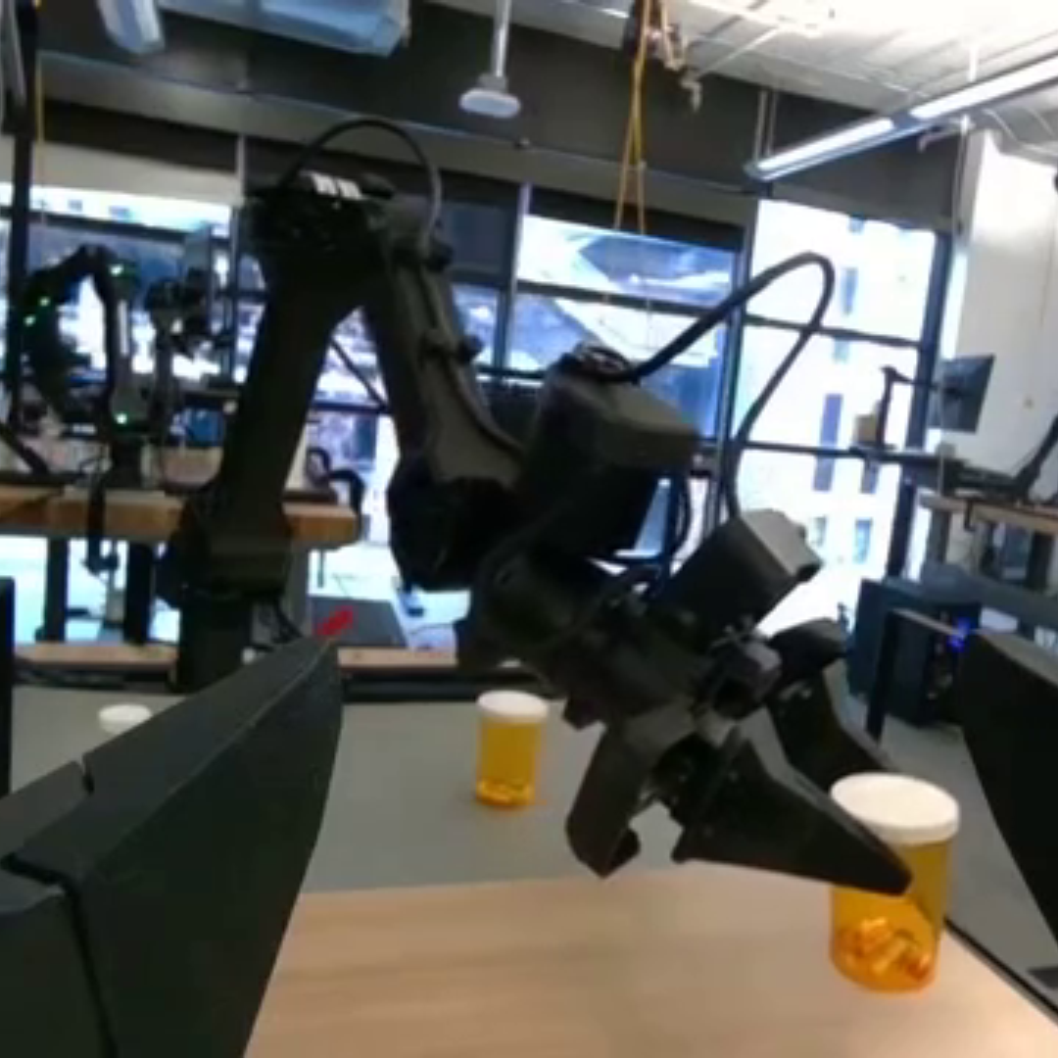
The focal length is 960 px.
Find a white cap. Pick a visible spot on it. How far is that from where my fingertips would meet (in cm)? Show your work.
Where the fingertips would meet: at (677, 691), depth ≈ 10.9 cm
White cap: at (897, 806), depth ≈ 36.0 cm
Forward = object depth − fingertip depth = 36.0 − 10.9 = 25.1 cm
Right of the fingertips ≈ 10.8 cm
Down from the fingertips ≈ 8.6 cm
Distance = √(forward² + right² + down²) = √(25.1² + 10.8² + 8.6²) = 28.6 cm
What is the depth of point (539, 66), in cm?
415.3
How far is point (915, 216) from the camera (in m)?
4.53
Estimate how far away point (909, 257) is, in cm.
455.1
